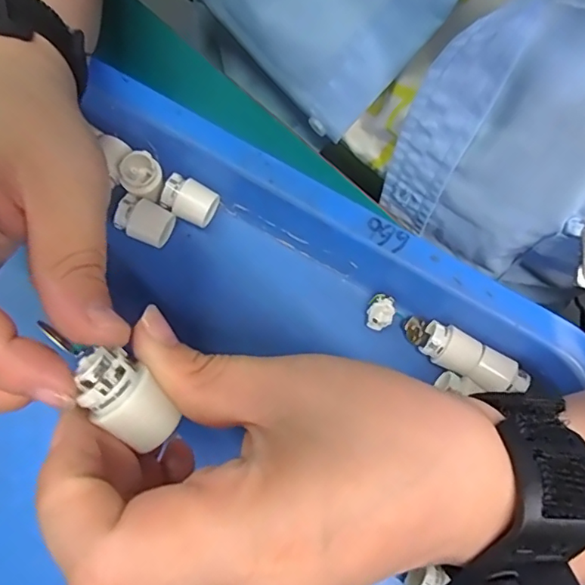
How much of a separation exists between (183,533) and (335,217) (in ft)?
0.590

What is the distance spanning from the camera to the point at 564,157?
20.4cm

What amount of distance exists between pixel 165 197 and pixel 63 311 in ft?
0.459

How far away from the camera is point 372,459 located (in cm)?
13.1

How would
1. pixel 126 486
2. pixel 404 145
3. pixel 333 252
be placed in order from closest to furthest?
pixel 126 486 → pixel 404 145 → pixel 333 252

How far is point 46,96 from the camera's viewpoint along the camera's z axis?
17.6 cm

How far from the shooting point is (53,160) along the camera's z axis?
0.535 feet

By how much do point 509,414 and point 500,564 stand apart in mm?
43

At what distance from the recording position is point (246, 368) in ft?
0.506

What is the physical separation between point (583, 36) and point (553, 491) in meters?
0.147

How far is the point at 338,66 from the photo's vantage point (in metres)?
0.239

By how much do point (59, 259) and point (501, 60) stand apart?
0.560 ft

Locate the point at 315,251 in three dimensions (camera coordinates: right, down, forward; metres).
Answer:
(0.012, -0.022, 0.283)

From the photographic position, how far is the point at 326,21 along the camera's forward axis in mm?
230

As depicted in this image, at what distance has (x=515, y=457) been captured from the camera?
0.156m

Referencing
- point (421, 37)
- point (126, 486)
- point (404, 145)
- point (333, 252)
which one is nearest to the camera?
point (126, 486)

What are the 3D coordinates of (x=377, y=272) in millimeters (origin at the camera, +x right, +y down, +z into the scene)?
(44, -10, 273)

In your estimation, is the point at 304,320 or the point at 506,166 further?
the point at 304,320

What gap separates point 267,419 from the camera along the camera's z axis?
0.141m

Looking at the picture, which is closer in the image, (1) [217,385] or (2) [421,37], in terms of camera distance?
(1) [217,385]

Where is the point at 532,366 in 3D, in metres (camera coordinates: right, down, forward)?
(0.122, 0.037, 0.269)

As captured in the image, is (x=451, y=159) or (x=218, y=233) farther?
(x=218, y=233)

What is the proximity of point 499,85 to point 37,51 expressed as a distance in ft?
0.569
